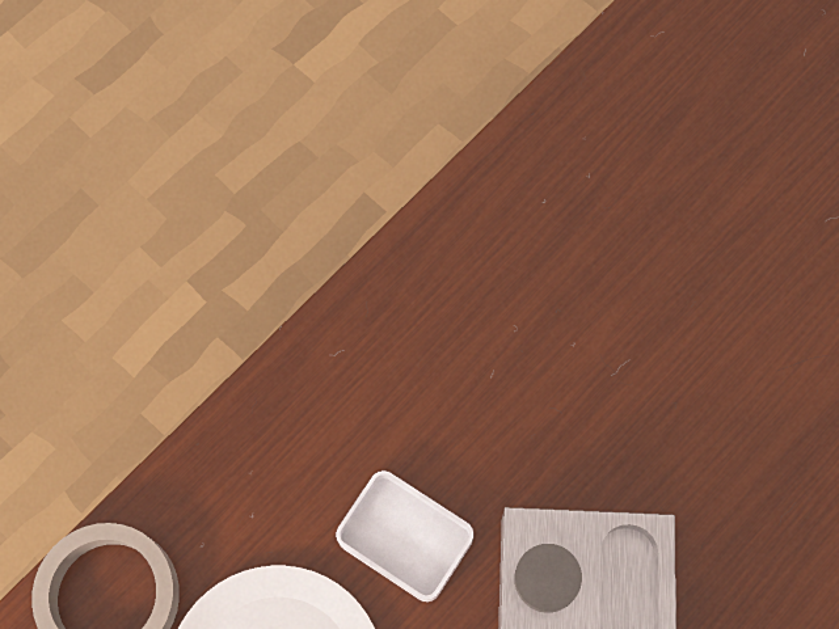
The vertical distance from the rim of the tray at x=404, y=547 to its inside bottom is 1.5cm.
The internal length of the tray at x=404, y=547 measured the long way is 8.0cm.
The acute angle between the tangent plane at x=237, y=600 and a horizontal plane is 21°.
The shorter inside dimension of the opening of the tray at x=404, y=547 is 5.7cm.
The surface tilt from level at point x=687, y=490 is 0°.
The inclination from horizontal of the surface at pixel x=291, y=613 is 0°.
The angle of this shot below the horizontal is 73°.
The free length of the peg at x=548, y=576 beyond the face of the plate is 1.4cm.
